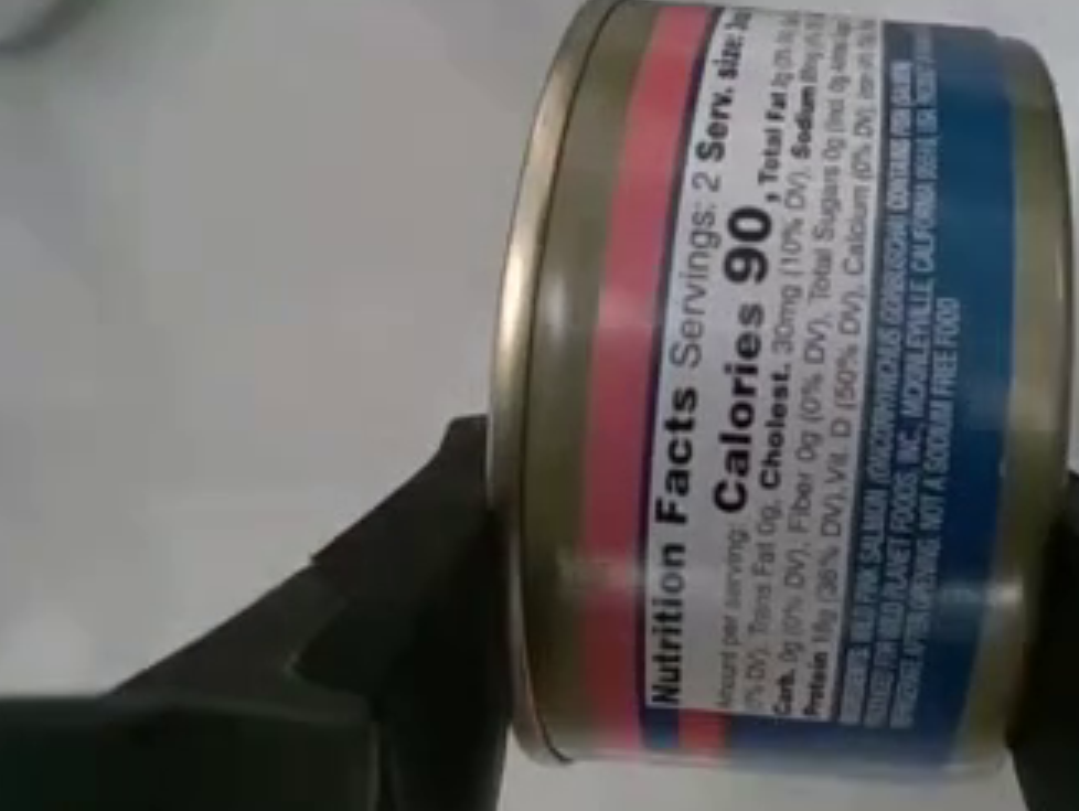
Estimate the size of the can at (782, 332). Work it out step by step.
Actual size ~ 6.4 cm
Opposite edges: (760, 764), (799, 13)
Apparent size = sqrt((799 - 760)**2 + (764 - 13)**2) = 752 px
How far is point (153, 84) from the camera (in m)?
0.256
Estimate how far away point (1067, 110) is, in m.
0.165
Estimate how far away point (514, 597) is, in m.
0.083
